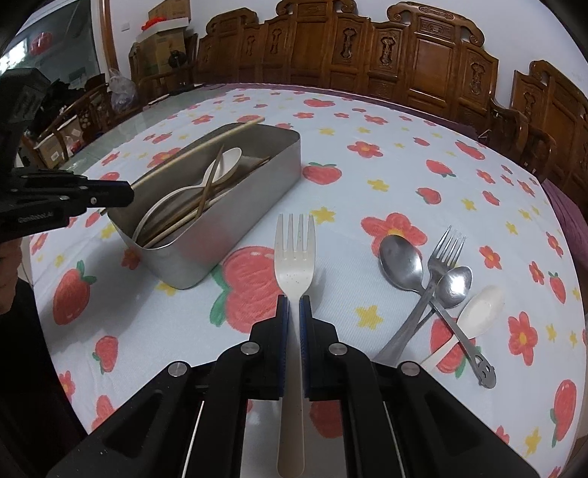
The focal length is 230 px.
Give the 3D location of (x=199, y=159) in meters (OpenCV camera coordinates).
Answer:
(-0.121, -0.103, 0.271)

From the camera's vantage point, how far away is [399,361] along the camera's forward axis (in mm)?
135

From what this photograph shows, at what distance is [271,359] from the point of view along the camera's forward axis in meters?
0.076

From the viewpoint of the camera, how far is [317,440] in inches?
4.06

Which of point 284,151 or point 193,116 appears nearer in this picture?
point 284,151

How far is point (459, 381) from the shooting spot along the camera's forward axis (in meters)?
0.116

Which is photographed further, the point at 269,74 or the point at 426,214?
the point at 269,74

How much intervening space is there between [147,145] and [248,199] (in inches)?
15.61

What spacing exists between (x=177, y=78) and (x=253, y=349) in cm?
210.1

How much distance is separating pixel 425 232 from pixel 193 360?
0.796 ft

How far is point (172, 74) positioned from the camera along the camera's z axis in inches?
52.03

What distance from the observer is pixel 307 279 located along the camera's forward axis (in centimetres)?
13.5

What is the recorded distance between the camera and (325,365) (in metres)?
0.074

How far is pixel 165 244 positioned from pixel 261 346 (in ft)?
0.599

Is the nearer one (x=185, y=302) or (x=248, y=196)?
(x=185, y=302)

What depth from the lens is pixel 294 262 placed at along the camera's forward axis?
0.141m

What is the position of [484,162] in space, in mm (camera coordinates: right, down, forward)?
(400, -165, 347)

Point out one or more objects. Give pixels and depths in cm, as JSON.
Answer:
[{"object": "tray", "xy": [256, 195], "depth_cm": 20.8}, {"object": "steel fork", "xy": [441, 255], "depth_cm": 19.5}, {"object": "white plastic fork", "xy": [294, 252], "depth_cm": 14.5}, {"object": "white spoon", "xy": [481, 310], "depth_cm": 14.3}, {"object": "smaller steel spoon", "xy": [454, 286], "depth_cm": 15.3}]
